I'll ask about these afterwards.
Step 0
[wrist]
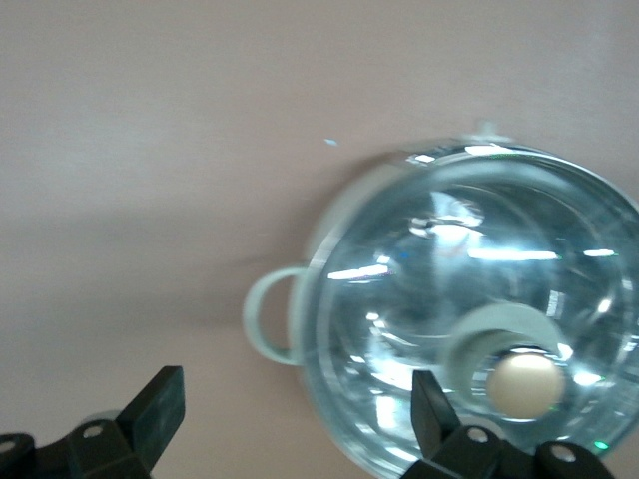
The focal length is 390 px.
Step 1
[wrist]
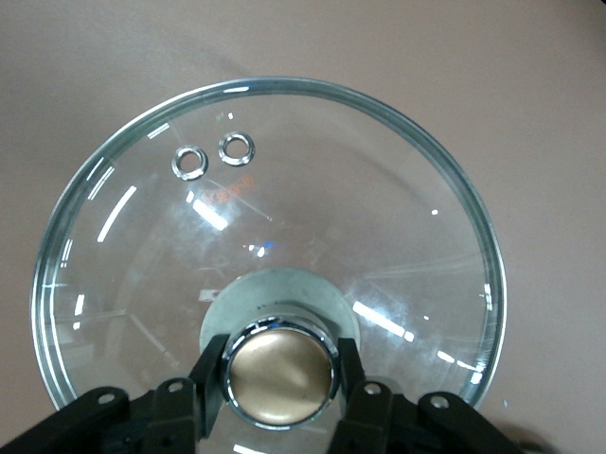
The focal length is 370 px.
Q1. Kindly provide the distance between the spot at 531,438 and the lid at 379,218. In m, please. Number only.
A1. 0.356

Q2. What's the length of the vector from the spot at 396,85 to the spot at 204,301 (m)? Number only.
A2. 0.244

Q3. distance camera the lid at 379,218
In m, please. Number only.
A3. 0.294

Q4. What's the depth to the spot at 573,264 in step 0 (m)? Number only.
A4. 0.278

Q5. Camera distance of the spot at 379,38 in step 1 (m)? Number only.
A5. 0.314

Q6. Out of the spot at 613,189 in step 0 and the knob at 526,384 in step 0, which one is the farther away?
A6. spot at 613,189 in step 0

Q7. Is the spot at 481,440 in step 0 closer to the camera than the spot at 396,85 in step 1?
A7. yes

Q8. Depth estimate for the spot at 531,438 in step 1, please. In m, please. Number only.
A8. 0.430

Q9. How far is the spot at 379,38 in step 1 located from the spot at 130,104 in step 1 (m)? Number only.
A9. 0.219

